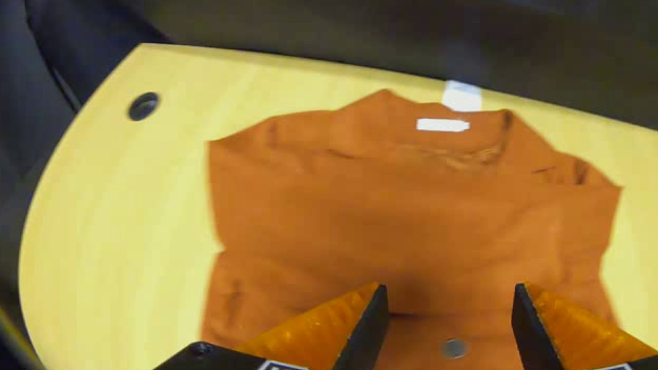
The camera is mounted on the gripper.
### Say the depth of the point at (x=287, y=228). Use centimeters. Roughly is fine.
34 centimeters

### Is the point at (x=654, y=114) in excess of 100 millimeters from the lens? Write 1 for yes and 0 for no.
1

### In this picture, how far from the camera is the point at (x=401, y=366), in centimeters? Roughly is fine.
25 centimeters

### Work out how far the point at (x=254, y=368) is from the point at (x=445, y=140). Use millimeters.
350 millimeters

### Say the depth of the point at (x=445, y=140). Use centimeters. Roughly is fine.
37 centimeters

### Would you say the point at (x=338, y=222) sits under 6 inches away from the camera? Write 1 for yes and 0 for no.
0

